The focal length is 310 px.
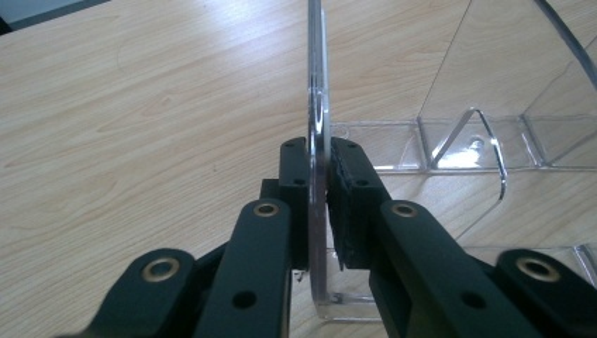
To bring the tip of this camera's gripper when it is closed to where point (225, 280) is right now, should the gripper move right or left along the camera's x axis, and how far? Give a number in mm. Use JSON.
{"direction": "left", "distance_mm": 23}

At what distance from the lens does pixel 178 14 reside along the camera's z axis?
33.8 cm

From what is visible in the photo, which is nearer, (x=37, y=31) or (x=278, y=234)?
(x=278, y=234)

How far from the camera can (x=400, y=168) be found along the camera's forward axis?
0.221m

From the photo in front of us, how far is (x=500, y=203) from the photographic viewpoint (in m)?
0.202

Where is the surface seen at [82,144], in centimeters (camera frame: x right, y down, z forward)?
(-18.0, -2.0, 25.4)

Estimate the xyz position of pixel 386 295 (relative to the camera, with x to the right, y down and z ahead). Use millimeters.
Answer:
(21, 30, 73)

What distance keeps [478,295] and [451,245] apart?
1.3cm

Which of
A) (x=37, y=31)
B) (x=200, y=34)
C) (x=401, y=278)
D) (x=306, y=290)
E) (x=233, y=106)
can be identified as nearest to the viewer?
(x=401, y=278)

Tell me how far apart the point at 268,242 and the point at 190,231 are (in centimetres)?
16.0

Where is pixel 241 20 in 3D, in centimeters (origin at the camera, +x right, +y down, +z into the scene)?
(-5.9, -15.8, 32.4)

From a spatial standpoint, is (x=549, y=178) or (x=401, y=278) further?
(x=549, y=178)

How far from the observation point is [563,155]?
8.49 inches

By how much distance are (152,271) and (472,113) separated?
0.255 m

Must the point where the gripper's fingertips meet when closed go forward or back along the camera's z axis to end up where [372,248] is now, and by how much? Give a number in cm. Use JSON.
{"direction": "back", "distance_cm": 3.1}

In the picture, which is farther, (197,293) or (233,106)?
(233,106)

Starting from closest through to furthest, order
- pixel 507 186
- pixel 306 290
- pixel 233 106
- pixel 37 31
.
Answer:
pixel 306 290 → pixel 507 186 → pixel 233 106 → pixel 37 31

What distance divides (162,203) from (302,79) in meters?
0.156

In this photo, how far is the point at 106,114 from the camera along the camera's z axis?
0.269 metres

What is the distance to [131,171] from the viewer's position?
0.776ft

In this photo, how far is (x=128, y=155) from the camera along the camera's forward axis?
0.244 meters

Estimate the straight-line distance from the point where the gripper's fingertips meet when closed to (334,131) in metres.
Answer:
0.135

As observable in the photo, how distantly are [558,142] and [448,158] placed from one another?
81mm

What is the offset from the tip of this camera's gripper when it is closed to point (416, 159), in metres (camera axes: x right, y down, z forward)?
(0.077, -0.013, 0.111)

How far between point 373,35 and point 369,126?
11.1 cm

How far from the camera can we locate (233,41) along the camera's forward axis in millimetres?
307

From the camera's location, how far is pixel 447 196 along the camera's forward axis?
207 mm
